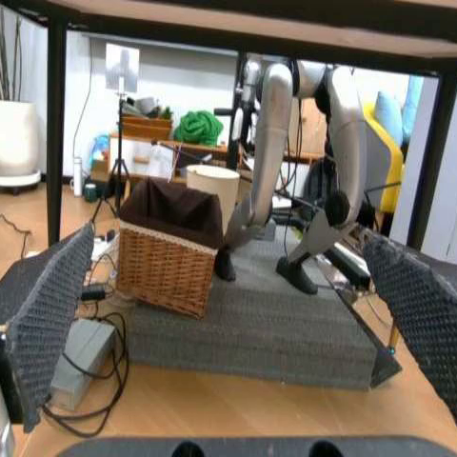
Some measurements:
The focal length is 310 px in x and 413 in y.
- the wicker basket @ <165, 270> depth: 0.964 meters.
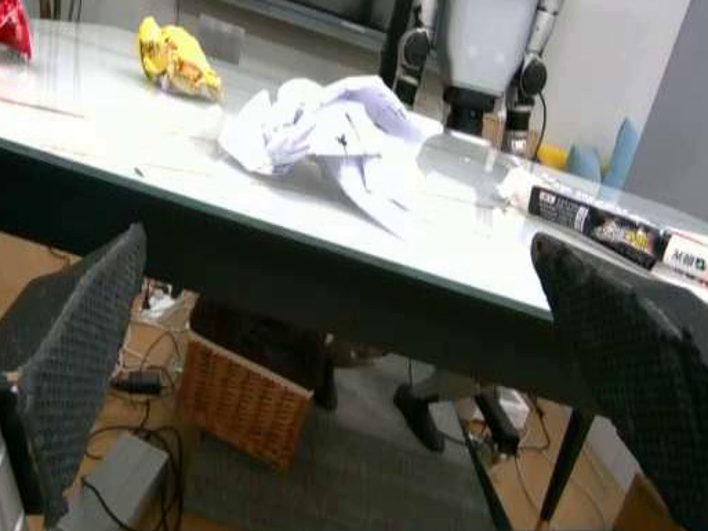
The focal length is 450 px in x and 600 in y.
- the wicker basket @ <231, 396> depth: 1.050 meters.
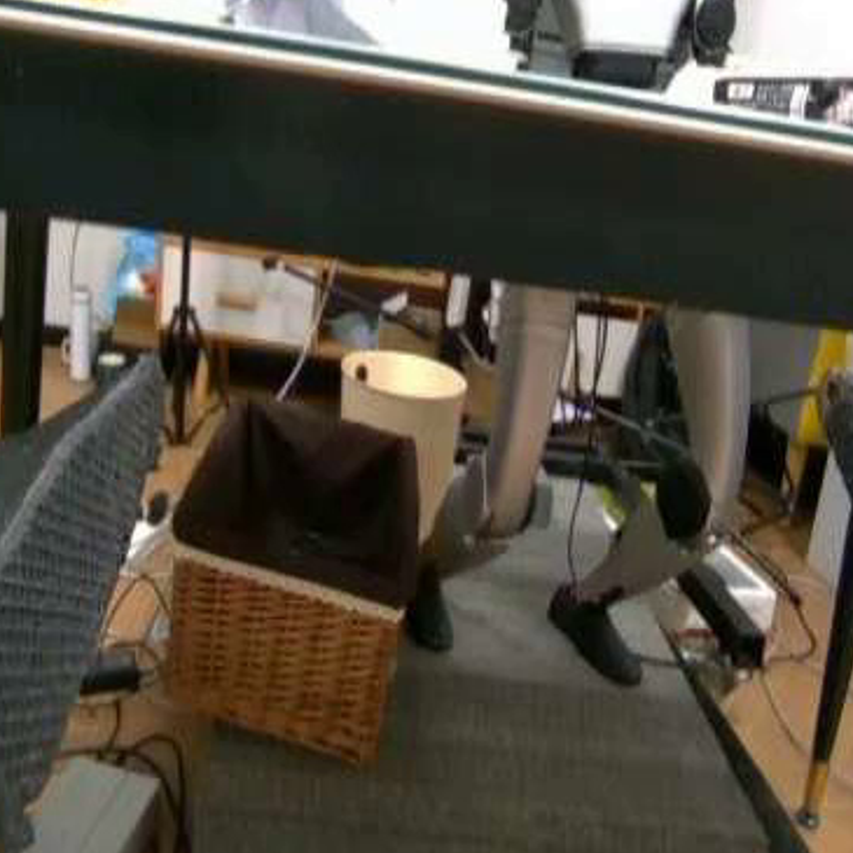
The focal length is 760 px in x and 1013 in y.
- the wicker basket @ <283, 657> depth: 1.000 meters.
